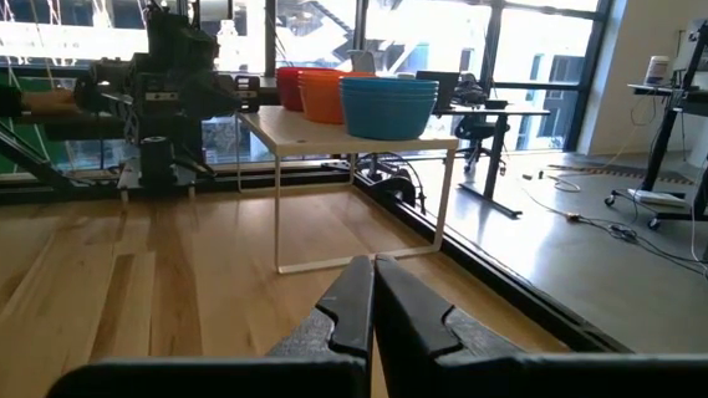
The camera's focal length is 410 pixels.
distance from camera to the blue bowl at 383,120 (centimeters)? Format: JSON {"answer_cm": 47.1}
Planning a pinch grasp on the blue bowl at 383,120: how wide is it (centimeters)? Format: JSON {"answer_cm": 4.5}
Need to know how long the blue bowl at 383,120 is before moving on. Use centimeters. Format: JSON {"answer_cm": 9.9}
